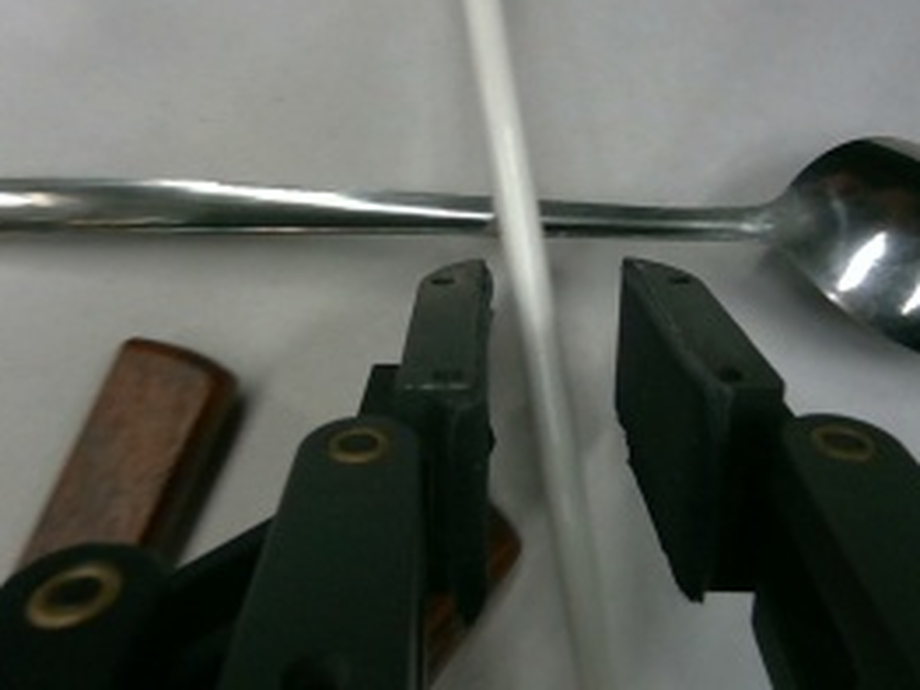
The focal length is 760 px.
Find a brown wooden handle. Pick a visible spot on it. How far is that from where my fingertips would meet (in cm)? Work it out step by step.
Where the fingertips would meet: pixel (557, 320), depth: about 11.4 cm
Brown wooden handle: pixel (134, 478), depth: about 9.8 cm
Ahead = object depth - fingertip depth = 9.8 - 11.4 = -1.6 cm
Right of the fingertips: about -5.6 cm
Down from the fingertips: about 1.9 cm
Straight-line distance = sqrt(ahead^2 + right^2 + down^2) = sqrt((-1.6)^2 + (-5.6)^2 + 1.9^2) = 6.1 cm
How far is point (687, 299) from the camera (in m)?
0.088
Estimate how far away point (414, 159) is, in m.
0.126
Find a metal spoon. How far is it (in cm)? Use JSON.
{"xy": [883, 225], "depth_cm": 11.8}
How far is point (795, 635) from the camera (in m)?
0.065
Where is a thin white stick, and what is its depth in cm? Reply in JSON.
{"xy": [515, 204], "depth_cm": 11.5}
